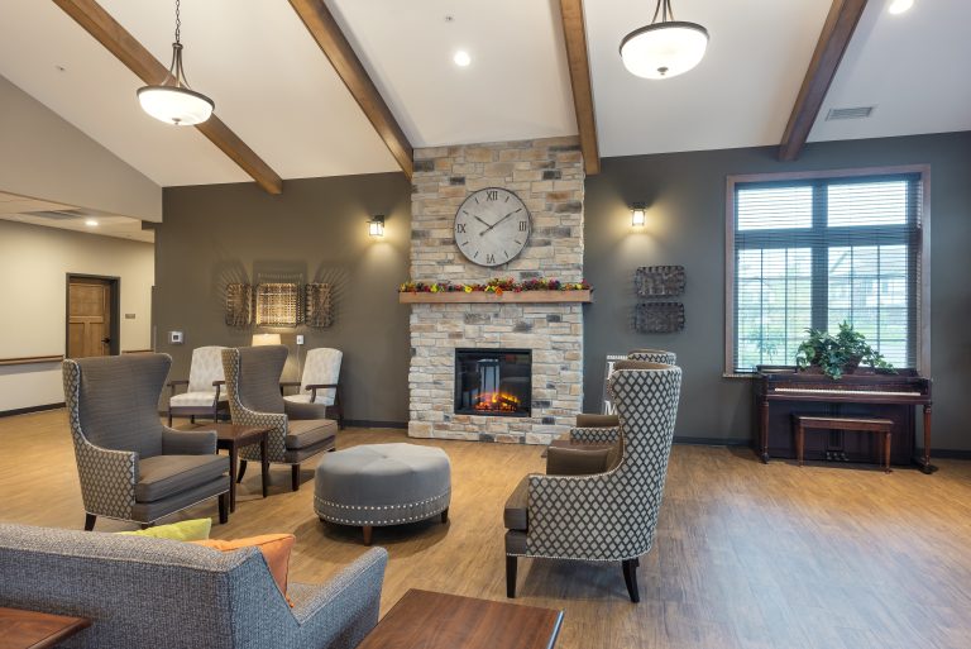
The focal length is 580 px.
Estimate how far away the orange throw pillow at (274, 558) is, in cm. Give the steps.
Edges: (196, 541), (294, 606)
Physical size ≈ 26.1 cm
Size in the image = sqrt((294 - 196)^2 + (606 - 541)^2) = 118 px
Depth = focal length * physical size / size in the image = 580 * 26.1 / 118 = 128.3 cm
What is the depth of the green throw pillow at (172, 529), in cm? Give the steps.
Edges: (120, 533), (211, 524)
Physical size ≈ 22.6 cm
Size in the image = sqrt((211 - 120)^2 + (533 - 524)^2) = 91 px
Depth = focal length * physical size / size in the image = 580 * 22.6 / 91 = 144.0 cm
